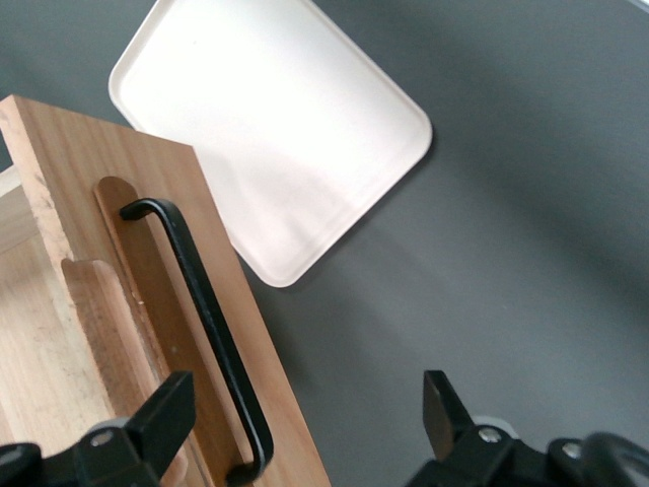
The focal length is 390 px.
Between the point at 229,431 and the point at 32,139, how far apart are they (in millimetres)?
183

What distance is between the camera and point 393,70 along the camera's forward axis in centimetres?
41.6

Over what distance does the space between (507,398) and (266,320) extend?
0.290 metres

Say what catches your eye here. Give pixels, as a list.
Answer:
- thin black wire handle (209, 314)

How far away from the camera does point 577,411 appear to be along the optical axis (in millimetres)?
392

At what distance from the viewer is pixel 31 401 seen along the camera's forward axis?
34.3cm

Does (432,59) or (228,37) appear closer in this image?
(432,59)

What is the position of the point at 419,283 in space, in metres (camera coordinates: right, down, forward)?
(0.099, 0.044, 0.431)

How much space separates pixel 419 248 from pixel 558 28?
0.810ft

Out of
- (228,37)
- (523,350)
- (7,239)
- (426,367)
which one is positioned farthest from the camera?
(228,37)

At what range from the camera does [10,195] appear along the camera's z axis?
244mm

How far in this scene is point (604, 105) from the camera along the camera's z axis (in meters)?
0.360

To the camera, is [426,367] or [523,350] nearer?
[523,350]

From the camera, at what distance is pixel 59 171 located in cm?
19.4

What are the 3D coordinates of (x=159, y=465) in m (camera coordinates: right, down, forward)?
(-0.049, 0.064, 0.112)

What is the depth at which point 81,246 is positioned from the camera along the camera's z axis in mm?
189

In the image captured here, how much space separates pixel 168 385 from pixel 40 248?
276mm

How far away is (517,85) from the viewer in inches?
15.01
